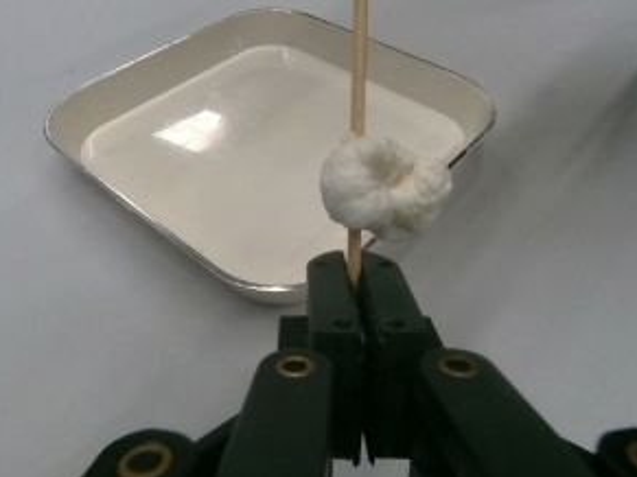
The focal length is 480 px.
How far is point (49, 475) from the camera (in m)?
0.126
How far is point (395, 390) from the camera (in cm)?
7.6
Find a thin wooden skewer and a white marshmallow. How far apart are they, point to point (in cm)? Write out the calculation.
Thin wooden skewer: pixel (355, 274), depth: about 9.8 cm
White marshmallow: pixel (386, 189), depth: about 8.5 cm
Gap in the image plane: about 1.6 cm
Depth gap = 9.8 - 8.5 = 1.3 cm
Distance = sqrt(gap in the image plane^2 + depth gap^2) = sqrt(1.6^2 + 1.3^2) = 2.1 cm
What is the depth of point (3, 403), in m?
0.138
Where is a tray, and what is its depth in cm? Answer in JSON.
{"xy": [204, 130], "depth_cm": 21.7}
